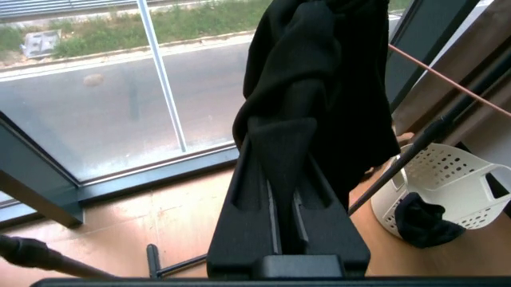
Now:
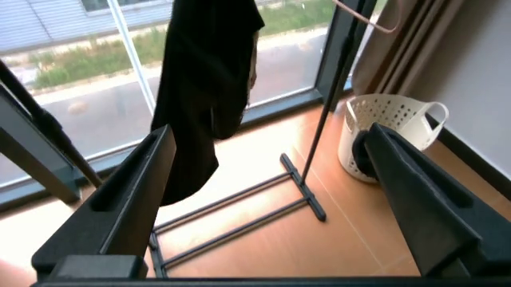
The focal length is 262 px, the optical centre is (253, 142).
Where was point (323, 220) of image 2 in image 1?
out of view
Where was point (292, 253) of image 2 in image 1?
out of view
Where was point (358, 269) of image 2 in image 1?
out of view
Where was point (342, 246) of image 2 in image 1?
out of view
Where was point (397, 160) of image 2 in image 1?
moved
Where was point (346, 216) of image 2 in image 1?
hidden
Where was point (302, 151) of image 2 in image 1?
hidden
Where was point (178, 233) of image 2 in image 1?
out of view
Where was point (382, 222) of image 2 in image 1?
out of view
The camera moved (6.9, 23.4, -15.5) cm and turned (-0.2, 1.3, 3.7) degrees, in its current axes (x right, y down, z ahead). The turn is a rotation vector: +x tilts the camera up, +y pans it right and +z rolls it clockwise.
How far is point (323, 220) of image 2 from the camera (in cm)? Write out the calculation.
Same point in image 1: out of view, so can't triangulate
Depth ≈ 113.7 cm
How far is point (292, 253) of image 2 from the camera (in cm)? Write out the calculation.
Same point in image 1: out of view, so can't triangulate
Depth ≈ 104.9 cm
